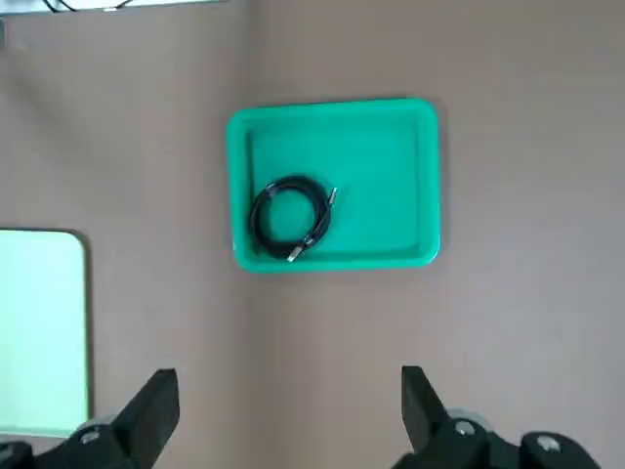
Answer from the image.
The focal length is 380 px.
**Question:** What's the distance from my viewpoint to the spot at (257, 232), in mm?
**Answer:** Approx. 628 millimeters

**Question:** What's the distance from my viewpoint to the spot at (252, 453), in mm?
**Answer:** Approx. 680 millimeters

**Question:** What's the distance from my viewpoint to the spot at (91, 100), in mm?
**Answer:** Approx. 644 millimeters

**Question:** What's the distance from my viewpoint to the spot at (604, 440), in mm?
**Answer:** Approx. 632 millimeters

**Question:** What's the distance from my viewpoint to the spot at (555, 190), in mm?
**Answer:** Approx. 604 millimeters

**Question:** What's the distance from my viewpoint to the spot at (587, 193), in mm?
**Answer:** Approx. 601 millimeters

